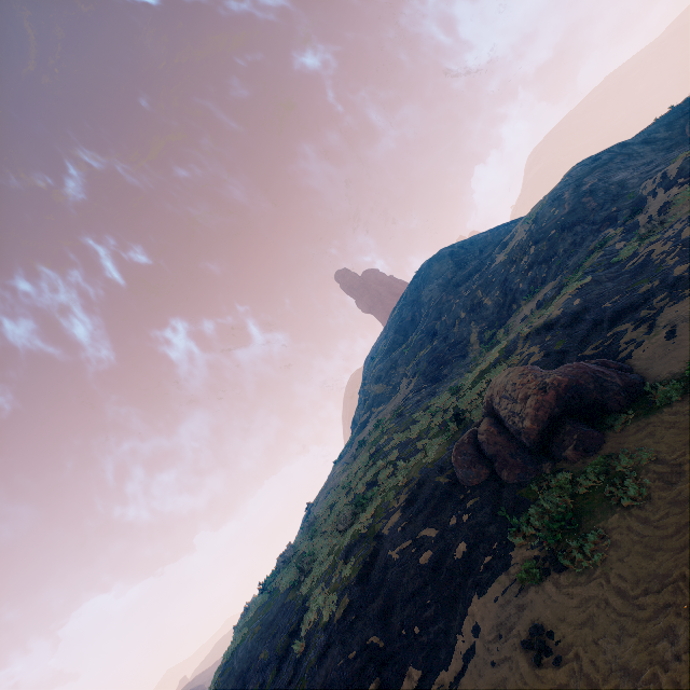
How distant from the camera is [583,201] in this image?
82.0 ft

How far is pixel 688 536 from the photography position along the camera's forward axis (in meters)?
5.16

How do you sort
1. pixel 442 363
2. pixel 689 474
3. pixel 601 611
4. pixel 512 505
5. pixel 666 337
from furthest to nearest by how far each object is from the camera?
1. pixel 442 363
2. pixel 666 337
3. pixel 512 505
4. pixel 689 474
5. pixel 601 611

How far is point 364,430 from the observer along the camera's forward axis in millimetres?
33750

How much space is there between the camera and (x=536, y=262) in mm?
25797

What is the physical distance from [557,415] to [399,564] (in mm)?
6308

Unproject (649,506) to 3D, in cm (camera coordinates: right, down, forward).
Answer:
(547, 289, 619)

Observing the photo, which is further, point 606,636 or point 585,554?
point 585,554

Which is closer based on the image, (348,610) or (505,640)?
(505,640)

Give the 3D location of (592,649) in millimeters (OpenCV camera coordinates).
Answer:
(3692, 4545, 5148)

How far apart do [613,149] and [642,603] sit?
124 feet

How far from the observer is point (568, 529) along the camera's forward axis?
7.37m

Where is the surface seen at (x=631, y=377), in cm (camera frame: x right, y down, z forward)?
(766, 88, 923)

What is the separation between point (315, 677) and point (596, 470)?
9.35 meters

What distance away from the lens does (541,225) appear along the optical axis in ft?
92.4

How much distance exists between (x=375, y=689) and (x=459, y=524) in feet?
14.1

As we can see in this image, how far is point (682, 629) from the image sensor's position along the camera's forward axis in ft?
13.9

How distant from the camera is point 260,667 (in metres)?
12.8

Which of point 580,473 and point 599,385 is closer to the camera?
point 580,473

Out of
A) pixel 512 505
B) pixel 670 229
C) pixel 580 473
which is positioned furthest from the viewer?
pixel 670 229

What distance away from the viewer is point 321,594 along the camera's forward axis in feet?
40.2

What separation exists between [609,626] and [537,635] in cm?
142

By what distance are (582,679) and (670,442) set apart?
466cm
